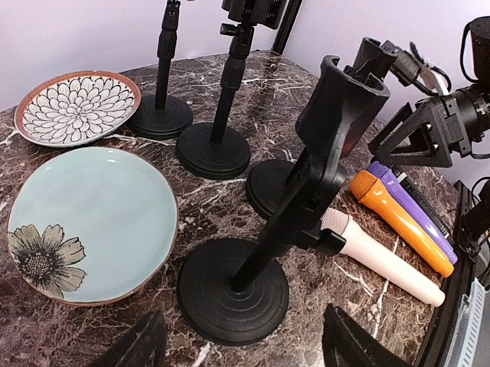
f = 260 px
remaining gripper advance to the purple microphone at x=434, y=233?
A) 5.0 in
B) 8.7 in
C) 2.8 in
B) 8.7 in
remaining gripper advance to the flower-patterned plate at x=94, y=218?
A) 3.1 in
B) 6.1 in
B) 6.1 in
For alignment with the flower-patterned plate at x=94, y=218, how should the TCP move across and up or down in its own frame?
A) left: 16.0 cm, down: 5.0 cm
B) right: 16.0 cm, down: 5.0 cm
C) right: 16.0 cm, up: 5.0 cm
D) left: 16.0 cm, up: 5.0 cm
A) left: 16.0 cm, down: 5.0 cm
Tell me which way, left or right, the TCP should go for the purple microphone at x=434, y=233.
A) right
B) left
A) right
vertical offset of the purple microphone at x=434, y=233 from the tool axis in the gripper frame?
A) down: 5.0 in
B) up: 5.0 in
A) down: 5.0 in
